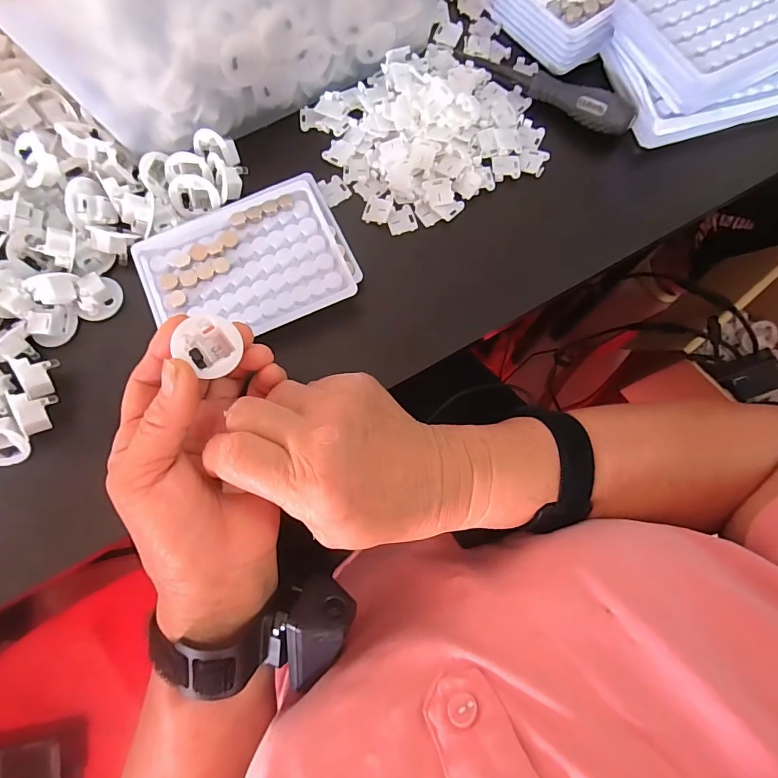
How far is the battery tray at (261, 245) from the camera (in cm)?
29.8
